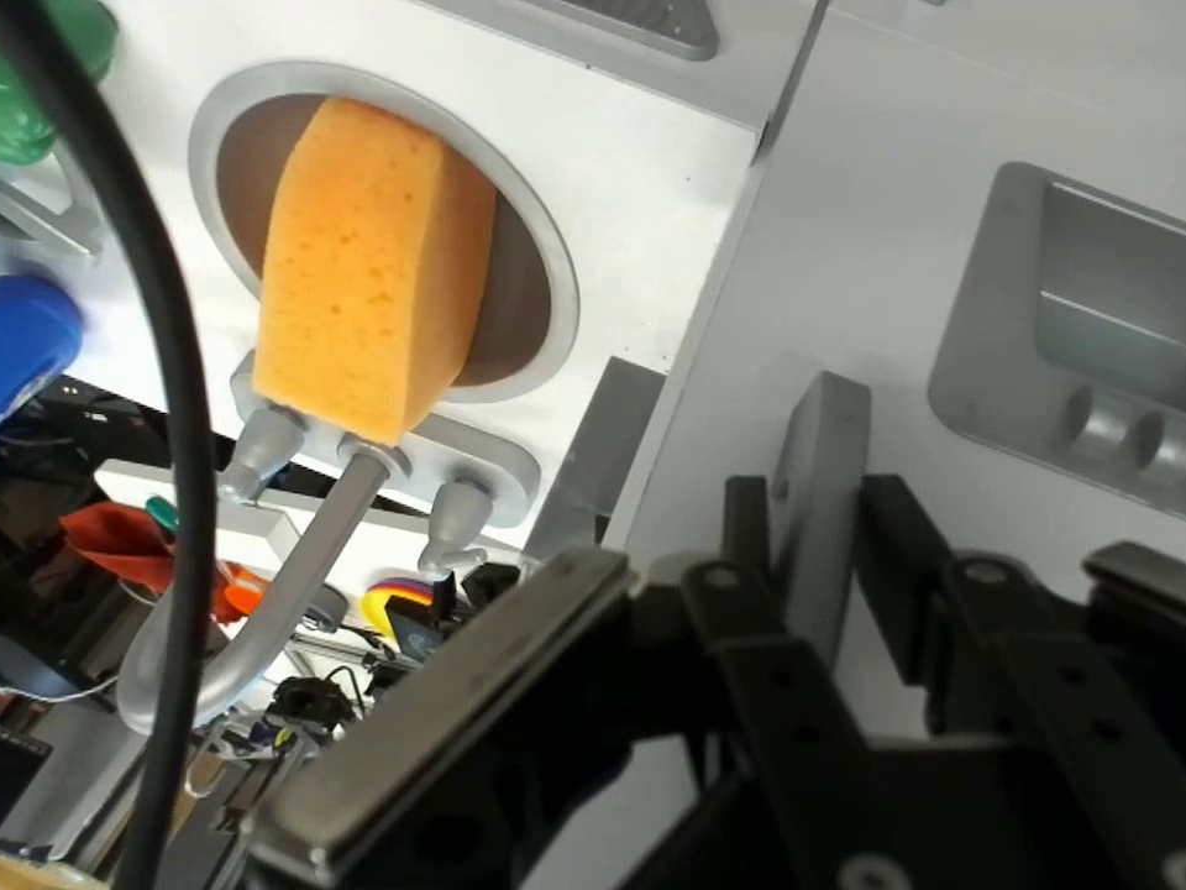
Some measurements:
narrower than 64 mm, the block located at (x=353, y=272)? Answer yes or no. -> No
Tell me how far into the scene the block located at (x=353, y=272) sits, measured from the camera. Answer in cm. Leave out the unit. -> 30.5
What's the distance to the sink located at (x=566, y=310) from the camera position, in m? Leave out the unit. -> 0.353
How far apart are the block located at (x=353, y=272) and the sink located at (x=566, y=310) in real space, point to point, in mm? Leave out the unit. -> 82
